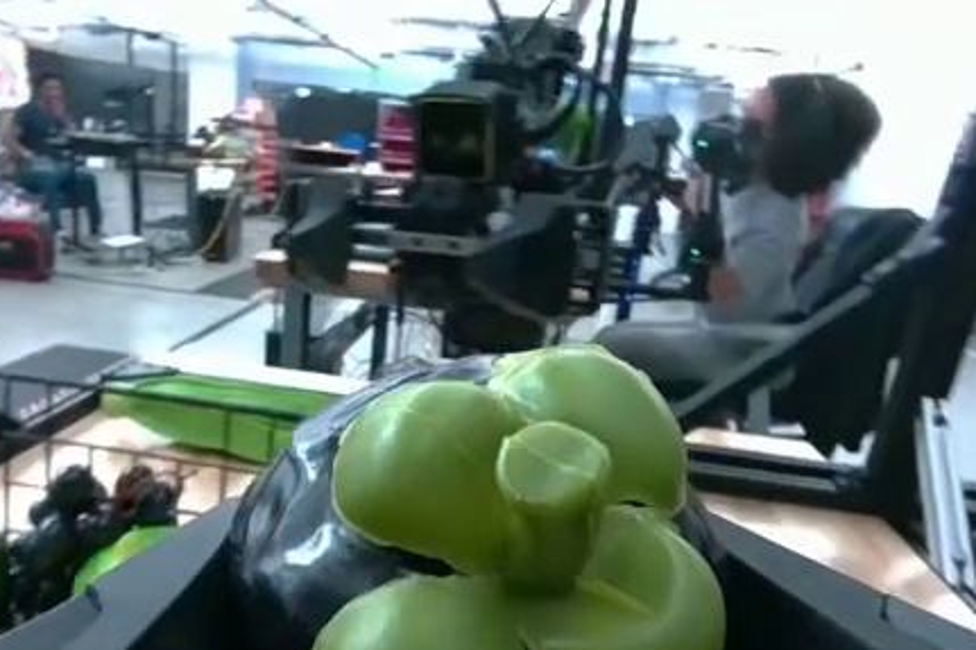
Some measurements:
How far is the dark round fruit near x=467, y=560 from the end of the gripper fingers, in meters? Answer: About 0.033 meters from the dark round fruit near x=467, y=560.
